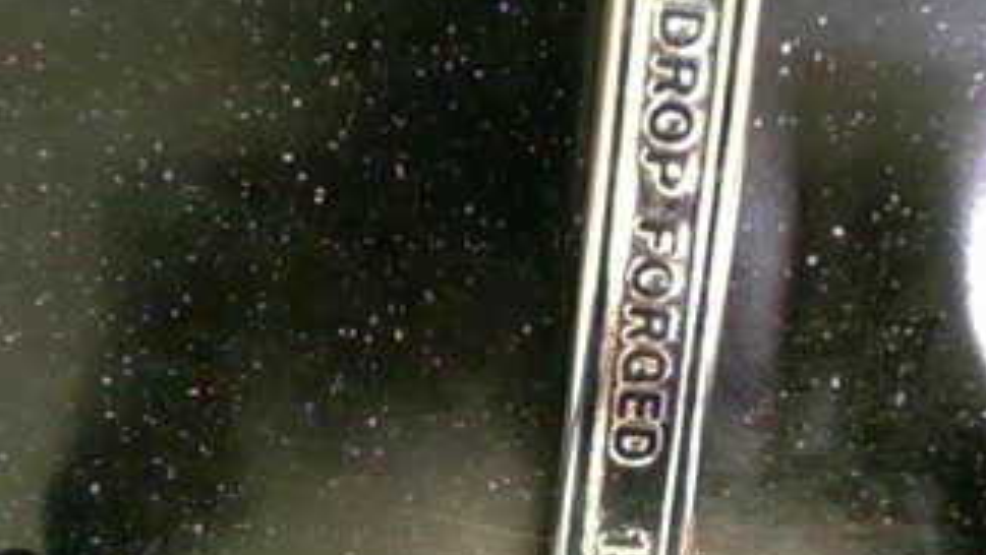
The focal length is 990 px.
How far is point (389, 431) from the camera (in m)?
0.092
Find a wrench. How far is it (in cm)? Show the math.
Pixel: (660, 218)
Edges: (587, 235), (730, 251)
Size in pixels = √((730 − 587)² + (251 − 235)²) = 144 px
Actual size ≈ 1.3 cm
Distance from the camera = focal length × actual size / size in pixels = 990 × 1.3 / 144 = 8.9 cm
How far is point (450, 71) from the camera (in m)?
0.082
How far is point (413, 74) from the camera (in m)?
0.082
